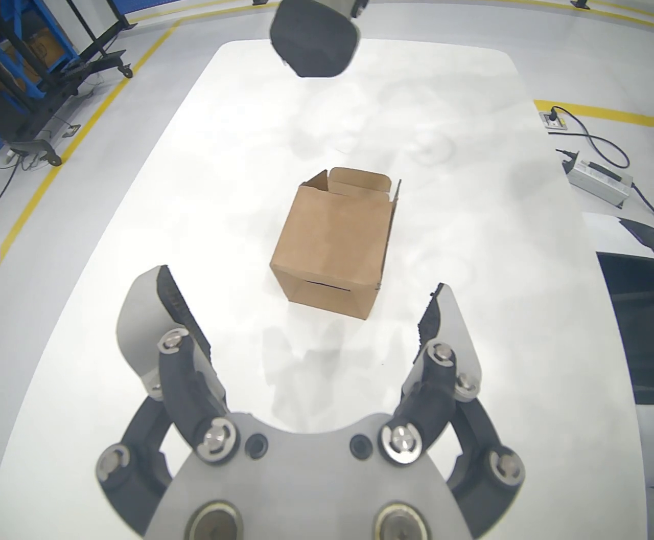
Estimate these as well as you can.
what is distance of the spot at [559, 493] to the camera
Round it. 16 cm
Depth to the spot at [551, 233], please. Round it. 26 cm
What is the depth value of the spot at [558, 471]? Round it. 17 cm
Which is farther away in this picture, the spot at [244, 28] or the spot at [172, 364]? the spot at [244, 28]
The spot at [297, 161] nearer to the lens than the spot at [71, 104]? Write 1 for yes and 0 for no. 1
